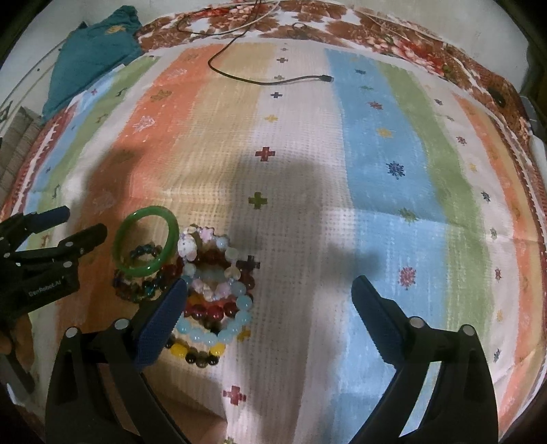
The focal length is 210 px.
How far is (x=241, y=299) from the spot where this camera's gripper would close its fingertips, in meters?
0.035

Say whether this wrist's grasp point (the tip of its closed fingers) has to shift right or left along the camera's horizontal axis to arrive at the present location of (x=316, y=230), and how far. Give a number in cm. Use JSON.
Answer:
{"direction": "right", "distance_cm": 3.5}

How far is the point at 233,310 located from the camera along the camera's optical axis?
0.486 feet

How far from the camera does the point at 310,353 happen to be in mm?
139

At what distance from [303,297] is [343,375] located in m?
0.077

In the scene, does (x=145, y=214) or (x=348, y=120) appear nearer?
(x=145, y=214)

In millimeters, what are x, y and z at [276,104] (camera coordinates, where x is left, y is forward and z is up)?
(-4, 239, 152)

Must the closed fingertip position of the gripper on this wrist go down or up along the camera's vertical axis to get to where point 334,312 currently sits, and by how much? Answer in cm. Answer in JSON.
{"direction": "down", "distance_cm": 3.3}

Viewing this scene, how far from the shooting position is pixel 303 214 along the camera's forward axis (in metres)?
0.177

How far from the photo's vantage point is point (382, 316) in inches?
2.94

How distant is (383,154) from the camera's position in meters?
0.206

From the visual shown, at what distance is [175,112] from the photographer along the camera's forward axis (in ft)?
0.791

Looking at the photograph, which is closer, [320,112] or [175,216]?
[175,216]

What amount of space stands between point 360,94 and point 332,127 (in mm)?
107

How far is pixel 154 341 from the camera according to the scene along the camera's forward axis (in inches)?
2.64

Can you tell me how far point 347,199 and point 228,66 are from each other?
305 mm

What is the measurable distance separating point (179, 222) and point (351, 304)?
166mm

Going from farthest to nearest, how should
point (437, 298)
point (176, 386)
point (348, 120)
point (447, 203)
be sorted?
point (348, 120) → point (447, 203) → point (437, 298) → point (176, 386)

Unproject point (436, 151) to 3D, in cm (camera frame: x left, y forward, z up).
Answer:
(-22.7, 21.5, 10.1)

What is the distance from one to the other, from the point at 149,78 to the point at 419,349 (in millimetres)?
511

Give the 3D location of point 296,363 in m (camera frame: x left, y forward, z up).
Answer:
(-0.018, 0.136, -0.108)

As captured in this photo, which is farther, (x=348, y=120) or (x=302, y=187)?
(x=348, y=120)

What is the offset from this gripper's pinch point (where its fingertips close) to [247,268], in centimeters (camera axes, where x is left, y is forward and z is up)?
(2.1, 3.7, 0.0)

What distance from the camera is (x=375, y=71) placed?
29.0cm

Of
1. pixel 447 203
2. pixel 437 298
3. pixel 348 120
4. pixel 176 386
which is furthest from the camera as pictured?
pixel 348 120

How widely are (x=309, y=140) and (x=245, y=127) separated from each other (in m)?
0.074

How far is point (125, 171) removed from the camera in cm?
20.5
